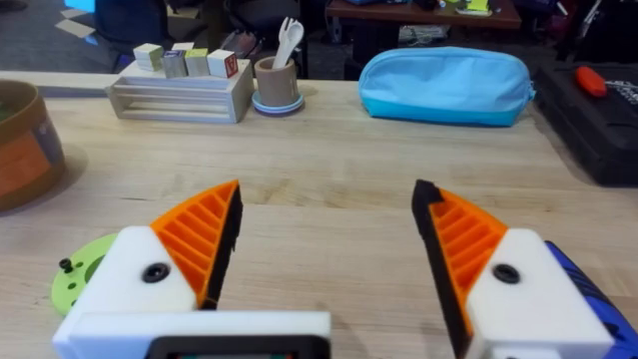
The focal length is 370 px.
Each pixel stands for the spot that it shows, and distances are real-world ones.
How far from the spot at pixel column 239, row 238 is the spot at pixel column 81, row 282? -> ~0.136 meters
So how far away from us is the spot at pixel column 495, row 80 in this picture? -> ~0.488 meters
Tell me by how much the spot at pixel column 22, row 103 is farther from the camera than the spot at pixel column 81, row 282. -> ~0.125 meters
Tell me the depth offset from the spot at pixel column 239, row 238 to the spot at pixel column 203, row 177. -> ~0.072 meters
